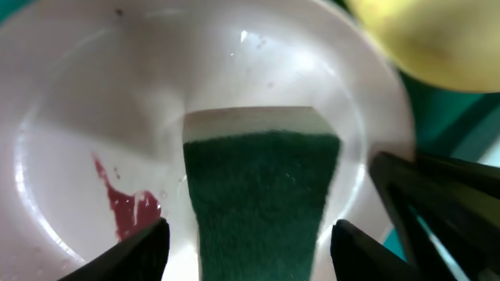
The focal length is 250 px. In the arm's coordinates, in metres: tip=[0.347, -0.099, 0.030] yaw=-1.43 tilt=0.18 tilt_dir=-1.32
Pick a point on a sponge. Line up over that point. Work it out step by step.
Sponge: at (262, 187)
Where the gripper would land: (247, 227)
Offset right in the image ≈ 0.005 m
Offset up in the image ≈ 0.018 m
Image right, in the arm's axes = (cos(yaw), sin(yaw)) = (cos(-1.43), sin(-1.43)) = (0.140, -0.990)
Image up, in the arm's axes = (-sin(yaw), cos(yaw)) = (0.990, 0.140)
Move = offset right × image right + offset up × image up = 0.005 × (0.140, -0.990) + 0.018 × (0.990, 0.140) = (0.019, -0.002) m
Target = tip + move = (0.347, -0.099) + (0.019, -0.002) = (0.366, -0.101) m
Length of the move = √(0.019² + (-0.002)²) = 0.019 m
Lined up to begin with (within 0.02 m)? 0.019 < 0.02, so yes
